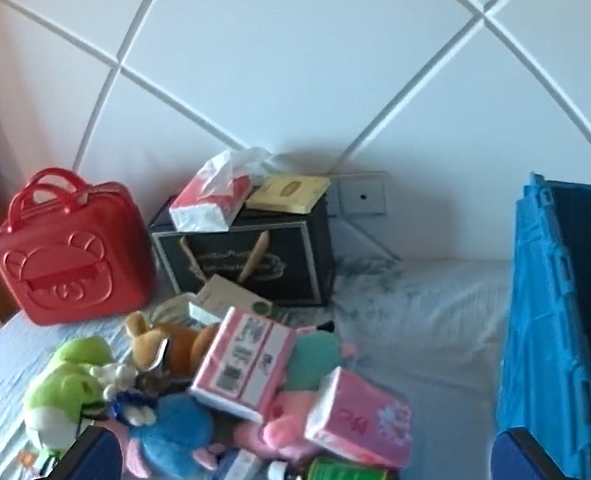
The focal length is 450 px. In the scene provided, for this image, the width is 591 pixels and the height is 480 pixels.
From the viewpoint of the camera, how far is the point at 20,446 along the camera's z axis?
0.59m

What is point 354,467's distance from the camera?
0.45 metres

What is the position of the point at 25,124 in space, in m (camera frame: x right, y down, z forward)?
(-0.585, -0.271, 0.836)

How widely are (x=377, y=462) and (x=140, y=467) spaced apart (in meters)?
0.30

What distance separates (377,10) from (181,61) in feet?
1.08

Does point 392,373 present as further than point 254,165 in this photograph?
No

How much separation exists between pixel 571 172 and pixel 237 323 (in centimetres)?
59.6

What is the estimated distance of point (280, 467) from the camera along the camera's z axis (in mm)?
479

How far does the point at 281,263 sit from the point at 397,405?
30.8 cm

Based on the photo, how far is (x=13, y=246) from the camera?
723 millimetres

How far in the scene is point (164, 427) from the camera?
0.50m

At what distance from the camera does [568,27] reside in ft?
1.73

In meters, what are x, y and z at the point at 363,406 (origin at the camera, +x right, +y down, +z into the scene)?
(0.077, 0.187, 0.479)

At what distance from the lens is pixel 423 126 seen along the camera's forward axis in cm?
68.7

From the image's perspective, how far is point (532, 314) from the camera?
293 mm

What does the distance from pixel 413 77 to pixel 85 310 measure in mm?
727

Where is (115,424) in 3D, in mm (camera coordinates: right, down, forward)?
(-235, 232, 511)

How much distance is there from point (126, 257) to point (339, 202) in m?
0.39

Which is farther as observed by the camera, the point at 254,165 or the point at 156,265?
the point at 156,265

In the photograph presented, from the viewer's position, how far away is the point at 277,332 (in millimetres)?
542

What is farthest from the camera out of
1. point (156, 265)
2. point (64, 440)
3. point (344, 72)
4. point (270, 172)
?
point (156, 265)

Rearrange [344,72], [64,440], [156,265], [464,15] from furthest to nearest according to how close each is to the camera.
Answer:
1. [156,265]
2. [344,72]
3. [464,15]
4. [64,440]

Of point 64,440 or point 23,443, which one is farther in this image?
point 23,443
